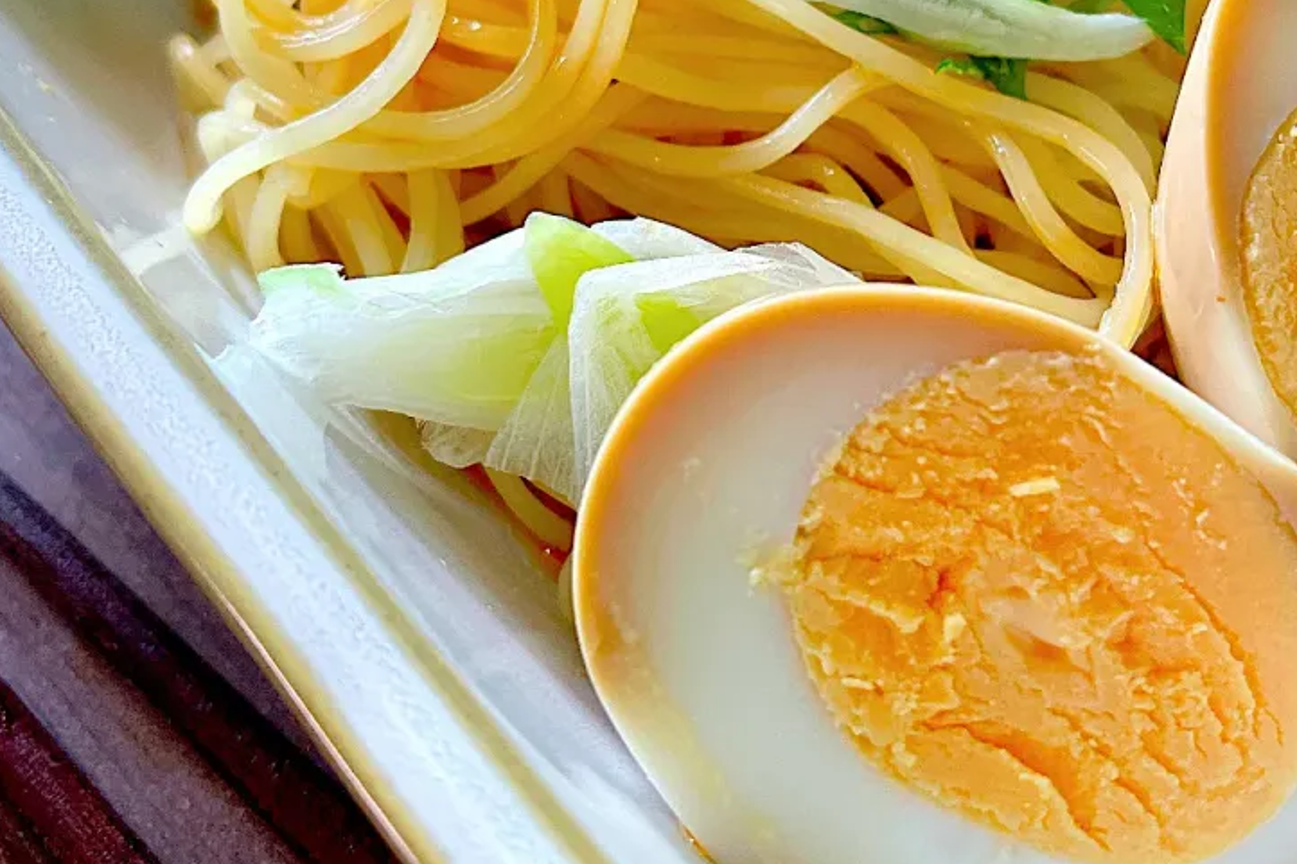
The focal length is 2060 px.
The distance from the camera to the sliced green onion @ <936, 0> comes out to 156 millimetres.
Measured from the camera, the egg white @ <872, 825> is 119 millimetres away.
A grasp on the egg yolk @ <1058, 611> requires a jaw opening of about 33 millimetres.
